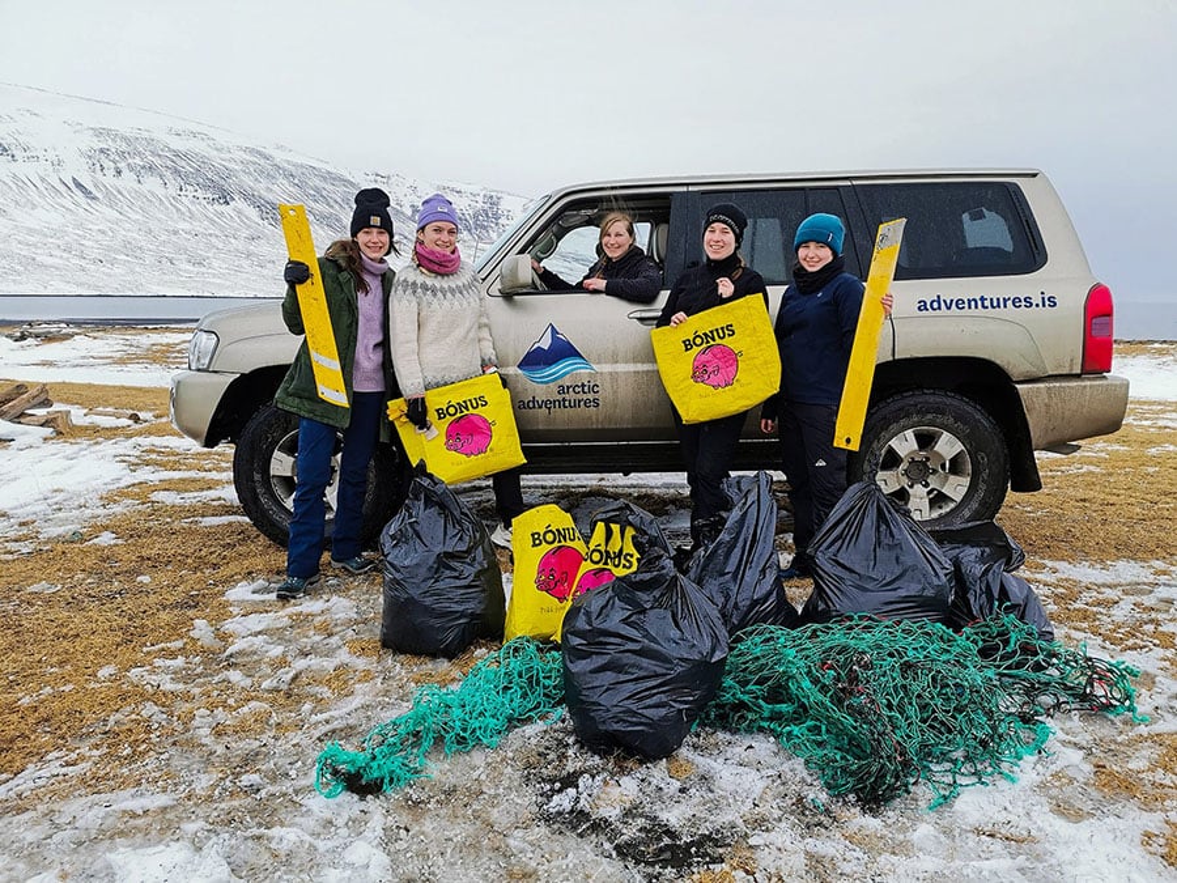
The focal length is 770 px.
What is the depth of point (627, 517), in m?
2.984
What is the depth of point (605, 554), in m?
2.971
